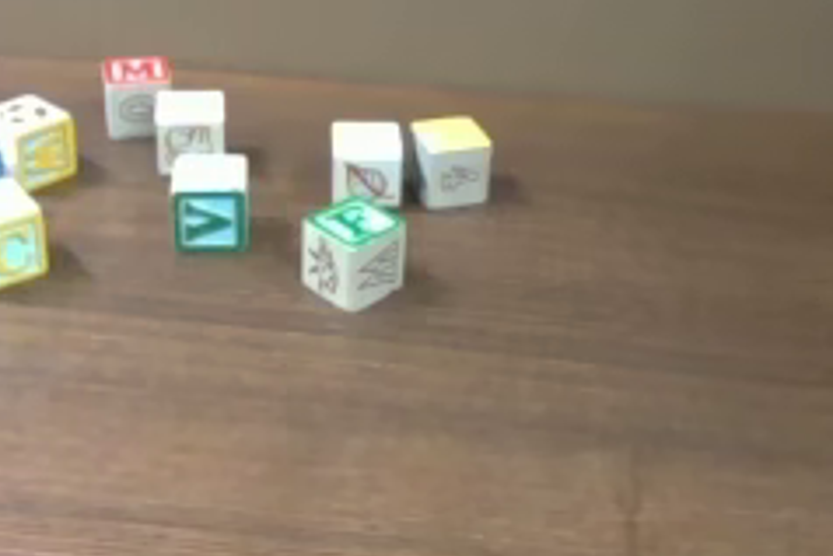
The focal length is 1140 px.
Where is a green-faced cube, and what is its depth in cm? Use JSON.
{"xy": [208, 173], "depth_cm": 47.0}
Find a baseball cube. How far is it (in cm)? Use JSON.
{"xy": [138, 75], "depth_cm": 55.3}
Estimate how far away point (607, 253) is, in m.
0.493
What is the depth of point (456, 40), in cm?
63.3
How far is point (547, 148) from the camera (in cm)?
57.7
